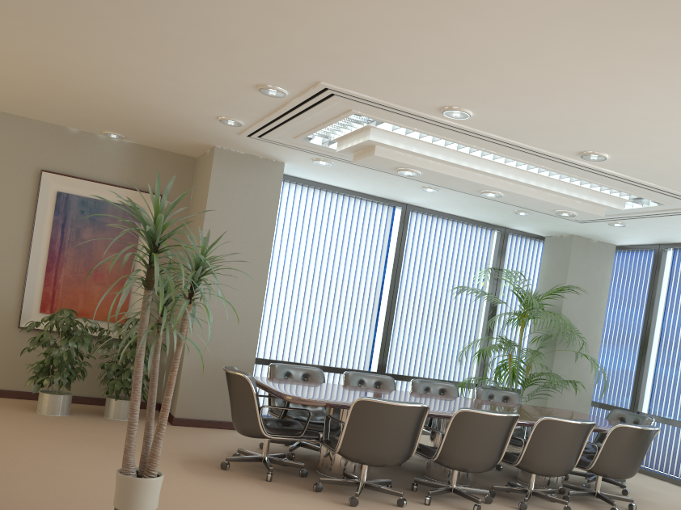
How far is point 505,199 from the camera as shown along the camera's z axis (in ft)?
23.8

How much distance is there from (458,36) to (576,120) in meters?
1.48

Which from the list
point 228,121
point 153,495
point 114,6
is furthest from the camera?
point 228,121

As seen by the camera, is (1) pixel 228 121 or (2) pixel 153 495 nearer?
(2) pixel 153 495

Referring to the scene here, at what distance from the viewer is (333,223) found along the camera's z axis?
9.26 meters

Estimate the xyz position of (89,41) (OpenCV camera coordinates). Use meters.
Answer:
(-1.72, -1.45, 5.18)

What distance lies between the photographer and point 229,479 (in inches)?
220

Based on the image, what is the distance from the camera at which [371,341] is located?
30.9ft

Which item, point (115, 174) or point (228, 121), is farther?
point (115, 174)

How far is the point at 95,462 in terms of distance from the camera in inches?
219

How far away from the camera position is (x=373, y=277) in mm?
9407

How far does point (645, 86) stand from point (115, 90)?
14.0ft

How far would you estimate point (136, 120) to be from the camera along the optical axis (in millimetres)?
7328

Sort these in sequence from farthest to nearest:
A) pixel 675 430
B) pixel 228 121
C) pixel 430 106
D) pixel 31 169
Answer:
pixel 675 430, pixel 31 169, pixel 228 121, pixel 430 106

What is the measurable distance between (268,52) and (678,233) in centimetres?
594

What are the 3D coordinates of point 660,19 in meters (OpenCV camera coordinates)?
(1.51, -1.11, 3.45)

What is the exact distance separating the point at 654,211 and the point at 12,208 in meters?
6.87

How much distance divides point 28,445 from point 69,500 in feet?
5.06

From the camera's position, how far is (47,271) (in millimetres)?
8001

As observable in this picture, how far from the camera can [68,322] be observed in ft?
23.6

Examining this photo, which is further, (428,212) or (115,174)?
(428,212)

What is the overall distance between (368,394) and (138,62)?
11.0ft

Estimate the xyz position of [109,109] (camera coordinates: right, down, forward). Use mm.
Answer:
(-2180, -1361, 7042)
